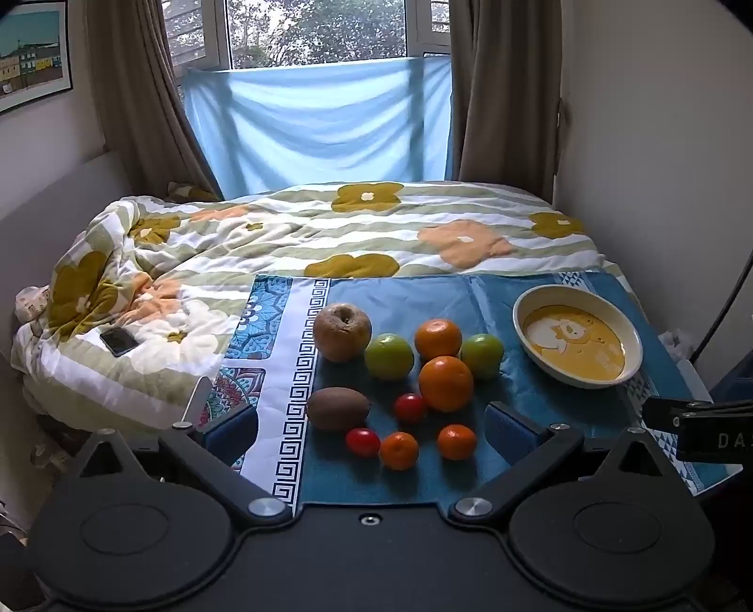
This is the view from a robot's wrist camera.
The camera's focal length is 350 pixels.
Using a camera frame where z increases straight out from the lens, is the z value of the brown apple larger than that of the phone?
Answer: no
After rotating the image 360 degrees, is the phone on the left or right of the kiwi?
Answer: left
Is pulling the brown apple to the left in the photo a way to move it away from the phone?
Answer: no
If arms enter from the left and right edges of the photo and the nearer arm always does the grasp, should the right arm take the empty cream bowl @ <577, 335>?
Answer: yes
